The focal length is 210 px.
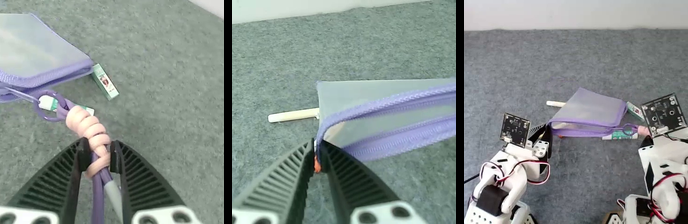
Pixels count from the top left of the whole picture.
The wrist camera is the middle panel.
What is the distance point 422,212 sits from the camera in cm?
24.1

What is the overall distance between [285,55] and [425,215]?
0.313 m

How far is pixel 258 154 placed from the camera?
0.248 m

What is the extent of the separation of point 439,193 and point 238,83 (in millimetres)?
309

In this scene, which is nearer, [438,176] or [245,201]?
[245,201]

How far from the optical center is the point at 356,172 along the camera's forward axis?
102 millimetres

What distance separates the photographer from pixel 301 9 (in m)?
0.446

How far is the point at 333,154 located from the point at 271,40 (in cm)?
33.1

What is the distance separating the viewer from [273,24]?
41.4cm

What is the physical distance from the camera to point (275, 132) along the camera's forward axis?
270 mm

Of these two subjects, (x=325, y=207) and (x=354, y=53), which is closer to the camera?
(x=325, y=207)

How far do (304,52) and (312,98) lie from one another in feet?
0.365

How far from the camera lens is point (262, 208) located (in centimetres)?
7.6

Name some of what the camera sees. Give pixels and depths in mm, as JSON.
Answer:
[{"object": "white stick", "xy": [293, 115], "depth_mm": 279}]

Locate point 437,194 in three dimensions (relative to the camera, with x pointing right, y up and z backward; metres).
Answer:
(0.109, -0.097, -0.256)

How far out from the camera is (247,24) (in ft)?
1.316

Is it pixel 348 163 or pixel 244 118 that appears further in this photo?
pixel 244 118

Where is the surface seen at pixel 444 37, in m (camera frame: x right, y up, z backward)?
(0.215, 0.161, -0.472)
